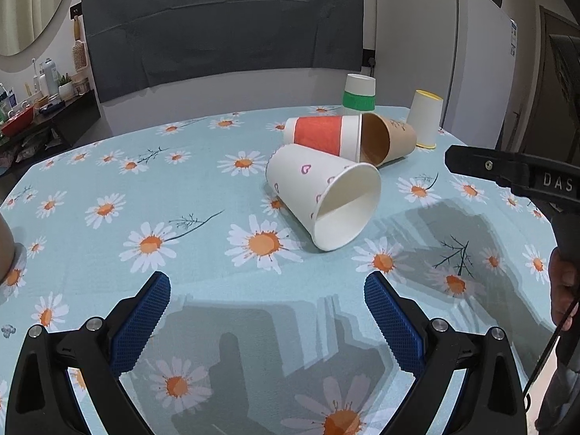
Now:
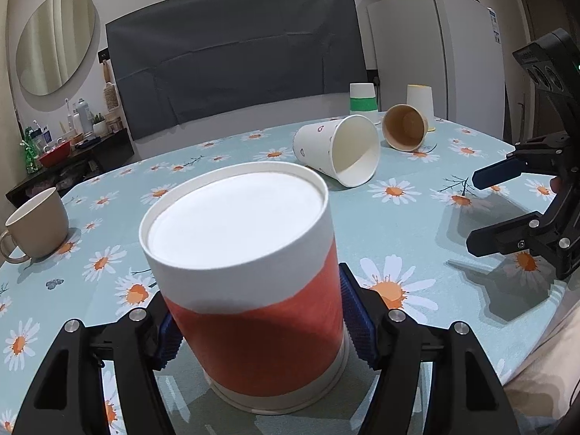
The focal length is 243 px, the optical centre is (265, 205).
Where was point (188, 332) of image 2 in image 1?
on the gripper
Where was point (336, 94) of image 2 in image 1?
[325, 70]
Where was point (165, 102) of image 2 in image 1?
[136, 62]
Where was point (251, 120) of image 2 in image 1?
[228, 88]
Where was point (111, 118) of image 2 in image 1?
[78, 79]
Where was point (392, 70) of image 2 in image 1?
[392, 54]
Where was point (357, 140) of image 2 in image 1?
[351, 184]
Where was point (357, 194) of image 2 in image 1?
[339, 262]
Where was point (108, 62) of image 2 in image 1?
[80, 18]
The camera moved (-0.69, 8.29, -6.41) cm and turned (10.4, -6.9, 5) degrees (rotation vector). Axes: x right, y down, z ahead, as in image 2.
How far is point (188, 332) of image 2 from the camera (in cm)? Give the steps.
Same point in image 1: it moves with the camera, so can't triangulate
Depth ≈ 6.9 cm
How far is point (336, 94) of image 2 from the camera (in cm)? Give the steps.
Same point in image 1: (325, 70)
Lens distortion: too large to triangulate
Depth ≈ 103.4 cm
